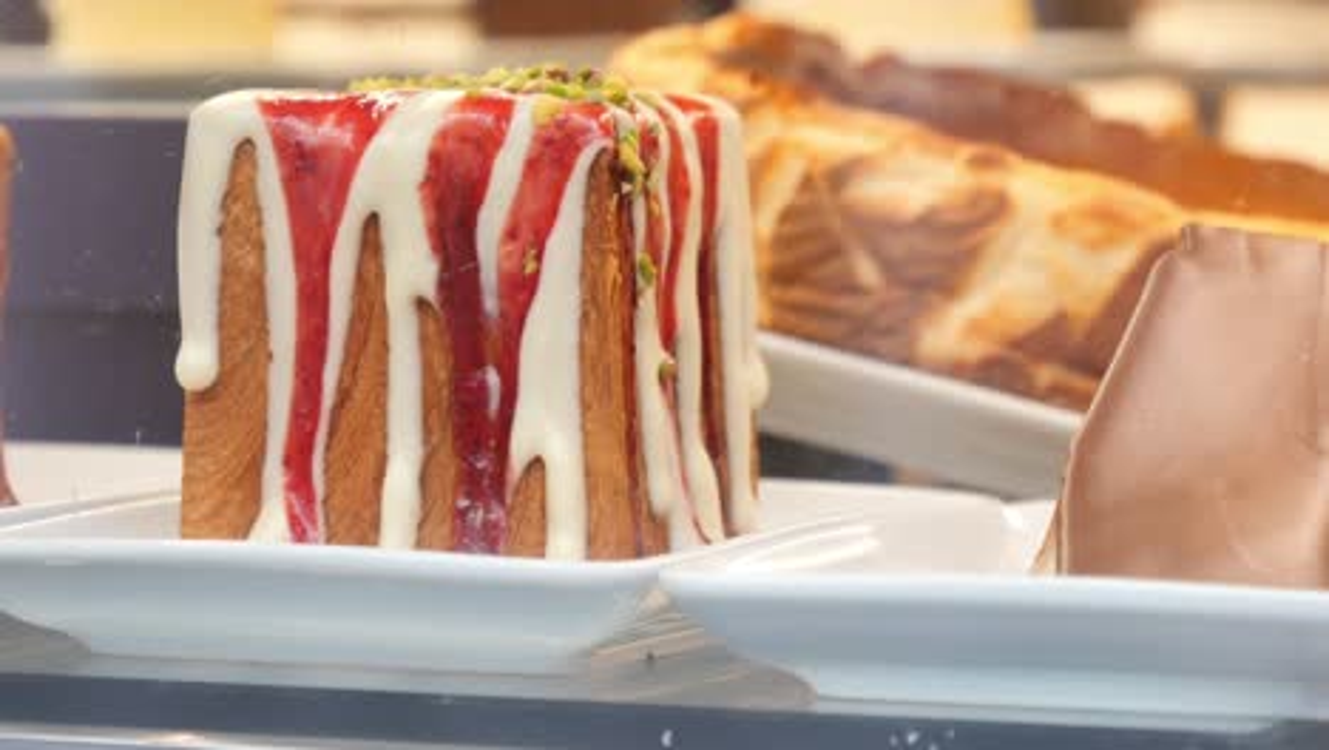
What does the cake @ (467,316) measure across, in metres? 0.08 metres
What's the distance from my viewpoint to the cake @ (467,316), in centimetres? 69 centimetres
